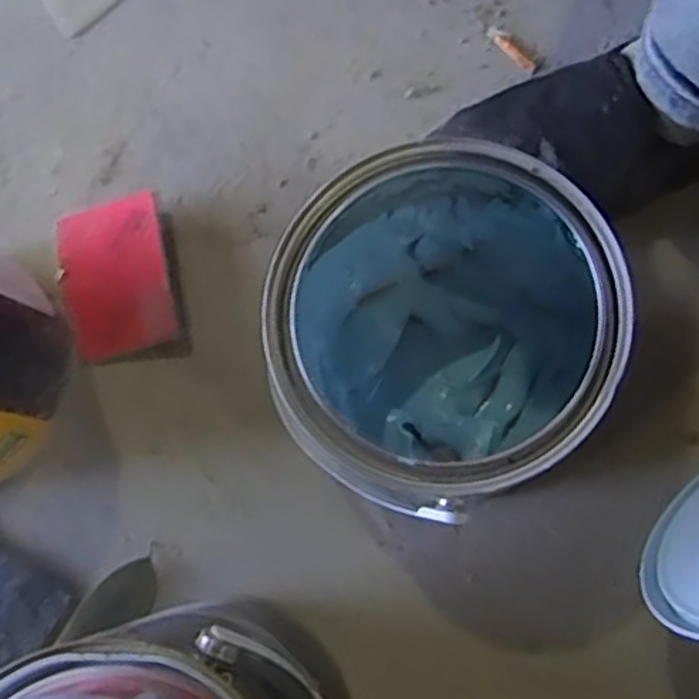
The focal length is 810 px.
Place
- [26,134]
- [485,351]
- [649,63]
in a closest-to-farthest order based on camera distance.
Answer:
[649,63], [485,351], [26,134]

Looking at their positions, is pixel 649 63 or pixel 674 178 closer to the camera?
pixel 649 63

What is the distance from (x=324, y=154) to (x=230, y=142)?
64 mm

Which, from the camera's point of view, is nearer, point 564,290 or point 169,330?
point 564,290

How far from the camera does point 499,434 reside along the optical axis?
441mm

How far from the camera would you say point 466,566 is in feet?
1.532

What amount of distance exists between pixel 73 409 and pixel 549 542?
301 millimetres

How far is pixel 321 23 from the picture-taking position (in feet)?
1.804

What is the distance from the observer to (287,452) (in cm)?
49.1

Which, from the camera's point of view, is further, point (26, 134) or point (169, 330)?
point (26, 134)

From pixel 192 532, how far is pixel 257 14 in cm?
34.4

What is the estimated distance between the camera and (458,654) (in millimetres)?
464

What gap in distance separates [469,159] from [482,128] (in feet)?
0.387

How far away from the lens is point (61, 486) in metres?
0.511

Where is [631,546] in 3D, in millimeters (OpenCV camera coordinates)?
(163, 114, 454)

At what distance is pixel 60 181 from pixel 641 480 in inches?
16.40

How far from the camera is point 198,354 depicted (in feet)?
1.674

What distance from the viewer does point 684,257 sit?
0.475 m

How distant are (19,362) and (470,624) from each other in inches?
11.53

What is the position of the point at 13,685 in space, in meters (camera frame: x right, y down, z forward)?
(-0.130, 0.131, 0.340)

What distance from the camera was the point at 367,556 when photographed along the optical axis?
1.572ft

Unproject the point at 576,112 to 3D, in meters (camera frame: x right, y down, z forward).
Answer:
(0.129, -0.135, 0.446)

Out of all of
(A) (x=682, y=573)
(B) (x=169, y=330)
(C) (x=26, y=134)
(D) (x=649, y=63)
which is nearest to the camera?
(A) (x=682, y=573)
